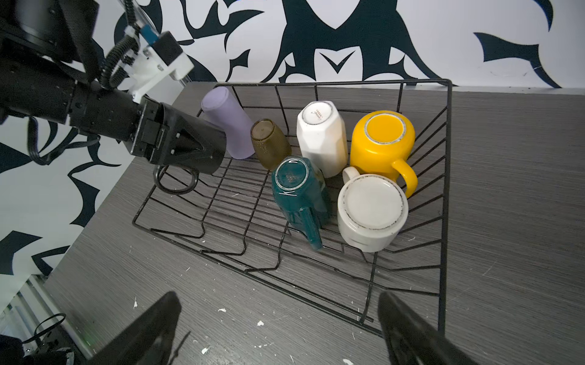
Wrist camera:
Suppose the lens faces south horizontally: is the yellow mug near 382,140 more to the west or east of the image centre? west
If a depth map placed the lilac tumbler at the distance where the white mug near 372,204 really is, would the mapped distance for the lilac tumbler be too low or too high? too low
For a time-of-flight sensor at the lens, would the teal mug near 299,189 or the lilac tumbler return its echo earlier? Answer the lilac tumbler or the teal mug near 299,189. the teal mug
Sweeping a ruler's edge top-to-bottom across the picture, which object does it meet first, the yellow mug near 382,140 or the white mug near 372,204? the yellow mug
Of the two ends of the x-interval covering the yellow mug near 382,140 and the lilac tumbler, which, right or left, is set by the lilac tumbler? left
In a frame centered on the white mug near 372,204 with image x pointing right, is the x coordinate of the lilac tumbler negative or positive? negative
